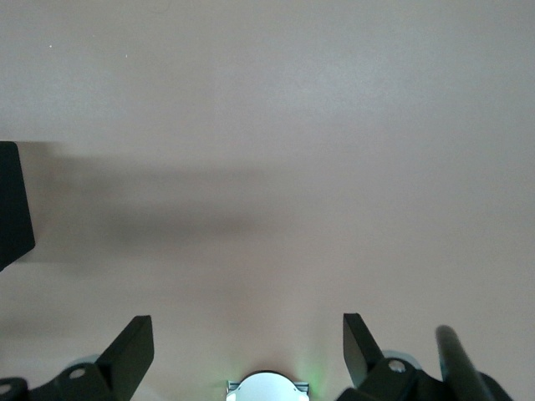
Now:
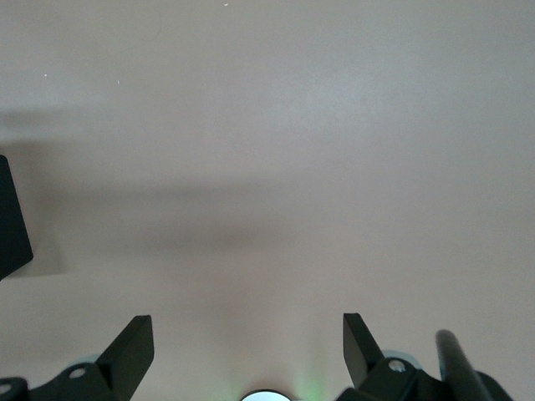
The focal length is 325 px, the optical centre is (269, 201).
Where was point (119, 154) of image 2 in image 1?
[125, 131]
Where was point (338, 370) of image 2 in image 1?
[339, 354]
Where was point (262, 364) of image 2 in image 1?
[265, 346]
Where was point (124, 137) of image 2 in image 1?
[131, 114]
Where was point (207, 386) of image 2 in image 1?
[209, 366]
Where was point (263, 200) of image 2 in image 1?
[272, 183]
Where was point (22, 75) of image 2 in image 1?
[26, 45]
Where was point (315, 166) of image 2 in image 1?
[326, 150]
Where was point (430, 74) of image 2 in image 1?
[449, 59]
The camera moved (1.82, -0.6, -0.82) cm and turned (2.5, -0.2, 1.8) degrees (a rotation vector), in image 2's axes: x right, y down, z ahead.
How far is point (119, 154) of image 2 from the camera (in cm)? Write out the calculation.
In image 1: (125, 131)
Lens distortion: small
Without the rotation = (125, 131) rotated by (-2.5, 0.2, -1.8) degrees = (126, 150)
Disparity in x = 126 - 119 = 7 px, too small to triangulate
Depth by eye: about 63.0 cm
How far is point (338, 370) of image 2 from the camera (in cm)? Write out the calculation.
In image 1: (339, 354)
Lens distortion: small
Without the rotation = (339, 354) rotated by (-2.5, 0.2, -1.8) degrees = (347, 369)
Disparity in x = 347 - 338 = 9 px, too small to triangulate
Depth by eye: about 70.6 cm
